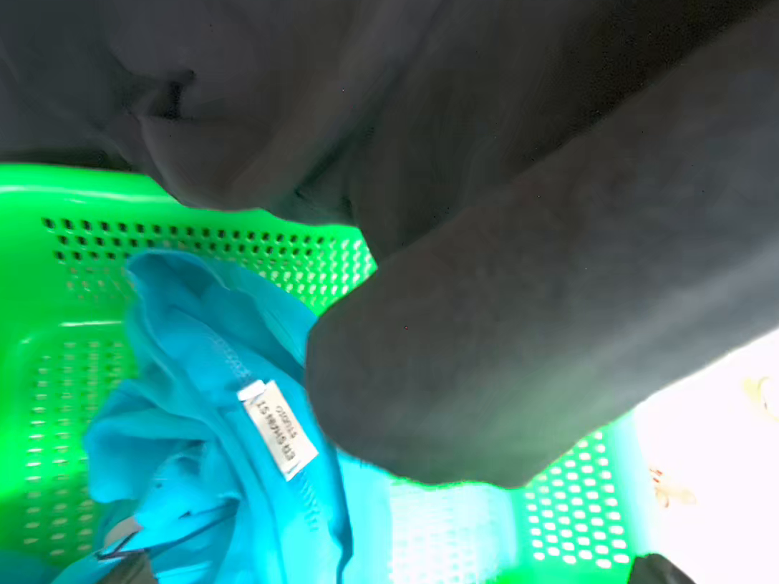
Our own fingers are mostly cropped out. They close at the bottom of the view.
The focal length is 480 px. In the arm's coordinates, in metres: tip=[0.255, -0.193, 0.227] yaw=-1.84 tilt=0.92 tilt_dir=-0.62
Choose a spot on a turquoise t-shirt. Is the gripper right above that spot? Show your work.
Turquoise t-shirt: pixel (233, 480)
Where the gripper would land: (281, 548)
Offset right in the image ≈ -0.018 m
Offset up in the image ≈ 0.022 m
Image right, in the arm's axes = (cos(yaw), sin(yaw)) = (cos(-1.84), sin(-1.84)) = (-0.266, -0.964)
Image up, in the arm's axes = (-sin(yaw), cos(yaw)) = (0.964, -0.266)
Move = offset right × image right + offset up × image up = -0.018 × (-0.266, -0.964) + 0.022 × (0.964, -0.266) = (0.026, 0.011) m
Goal = tip + move = (0.255, -0.193) + (0.026, 0.011) = (0.281, -0.182) m
Length of the move = √(0.026² + 0.011²) = 0.028 m
Lined up (within 0.02 m)? 0.028 ≥ 0.02, so no
